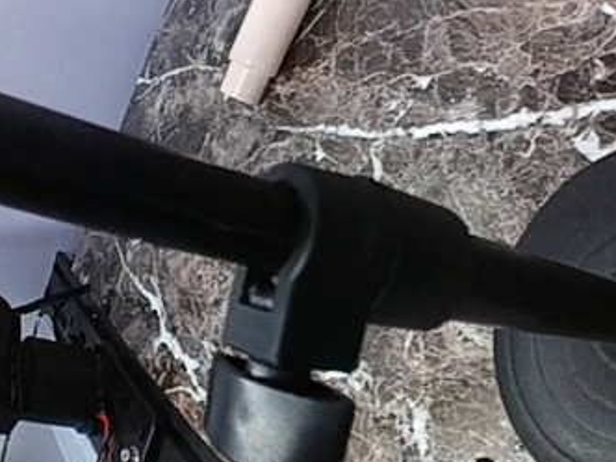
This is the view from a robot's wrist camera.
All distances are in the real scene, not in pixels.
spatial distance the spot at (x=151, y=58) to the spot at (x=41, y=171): 528 millimeters
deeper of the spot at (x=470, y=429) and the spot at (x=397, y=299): the spot at (x=470, y=429)
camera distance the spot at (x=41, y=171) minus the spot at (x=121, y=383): -357 millimeters
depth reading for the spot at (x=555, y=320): 122 millimeters
